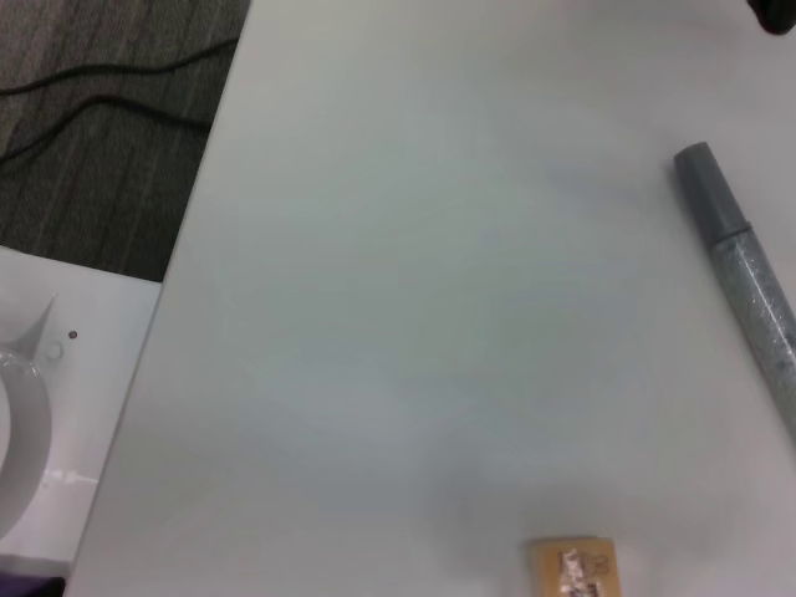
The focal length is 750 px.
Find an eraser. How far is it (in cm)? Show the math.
Location: (572, 566)
Opposite edges: (529, 567), (617, 567)
Apparent span = 617 - 529 = 88 px
Actual span ≈ 2.5 cm
Distance from the camera = focal length · actual span / apparent span = 750 · 2.5 / 88 = 21.3 cm
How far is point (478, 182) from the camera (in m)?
0.254
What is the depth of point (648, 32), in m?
0.280
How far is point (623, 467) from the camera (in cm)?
23.1
